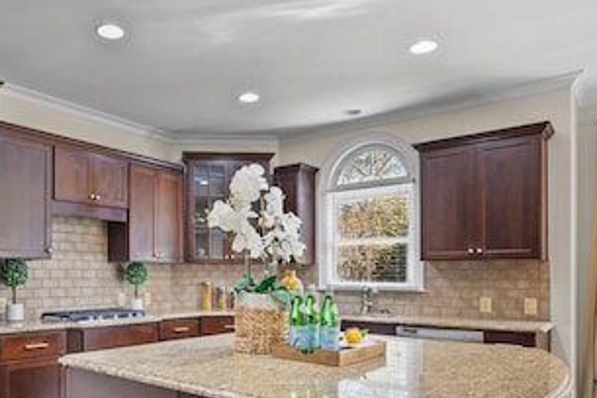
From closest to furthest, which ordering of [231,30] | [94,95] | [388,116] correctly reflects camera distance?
[231,30]
[94,95]
[388,116]

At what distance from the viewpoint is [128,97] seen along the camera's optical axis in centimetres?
420

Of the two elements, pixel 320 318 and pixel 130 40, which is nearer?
pixel 320 318

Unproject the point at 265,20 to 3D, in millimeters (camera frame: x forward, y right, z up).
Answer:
(3127, -221, 975)

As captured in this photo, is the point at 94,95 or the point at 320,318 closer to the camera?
the point at 320,318

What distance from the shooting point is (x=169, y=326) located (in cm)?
425

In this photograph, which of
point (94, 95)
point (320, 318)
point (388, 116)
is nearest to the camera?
point (320, 318)

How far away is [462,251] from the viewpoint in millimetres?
4424

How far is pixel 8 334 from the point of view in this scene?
3022 millimetres

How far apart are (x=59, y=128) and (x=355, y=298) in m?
3.13

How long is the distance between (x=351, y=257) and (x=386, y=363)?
3.20 metres

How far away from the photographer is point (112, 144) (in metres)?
4.73

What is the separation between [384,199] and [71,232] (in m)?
2.87

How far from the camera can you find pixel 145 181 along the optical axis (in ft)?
15.3

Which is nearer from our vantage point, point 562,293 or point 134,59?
point 134,59

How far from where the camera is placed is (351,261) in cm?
528

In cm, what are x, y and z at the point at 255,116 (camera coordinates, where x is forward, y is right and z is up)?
(492, -43, 72)

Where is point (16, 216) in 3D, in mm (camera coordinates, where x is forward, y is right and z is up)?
(3452, -2014, -112)

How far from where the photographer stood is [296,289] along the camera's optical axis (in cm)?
225

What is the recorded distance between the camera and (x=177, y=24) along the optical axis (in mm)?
3086

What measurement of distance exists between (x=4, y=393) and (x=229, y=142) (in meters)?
3.35

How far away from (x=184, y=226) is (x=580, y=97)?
3390 millimetres

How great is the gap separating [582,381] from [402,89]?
2671 mm
